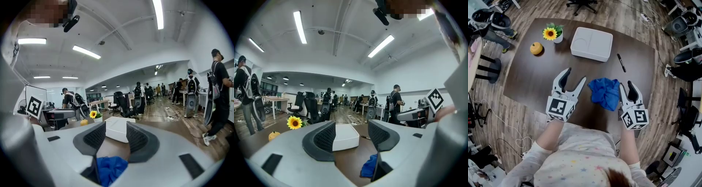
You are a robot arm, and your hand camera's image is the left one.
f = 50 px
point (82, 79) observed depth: 4.9 metres
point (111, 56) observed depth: 3.0 metres
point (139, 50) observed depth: 2.2 metres
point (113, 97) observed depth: 3.2 metres
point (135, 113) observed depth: 1.6 metres
